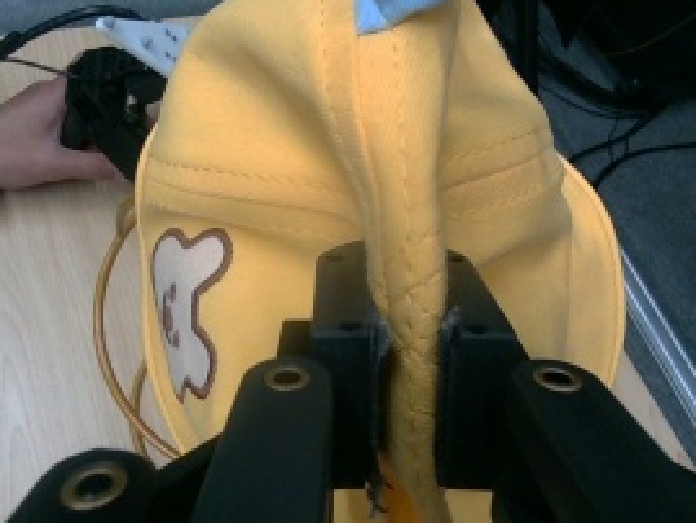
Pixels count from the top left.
Measured point to point, the yellow fabric at 394,190 and the surface at 567,9 are 123.1 cm apart.
The yellow fabric at 394,190 is at a depth of 8.2 cm.
Out of the surface at 298,208 and the surface at 567,9, closest to the camera is the surface at 298,208.
Measured from the camera, the farther of the surface at 143,3 and the surface at 448,438 is the surface at 143,3.
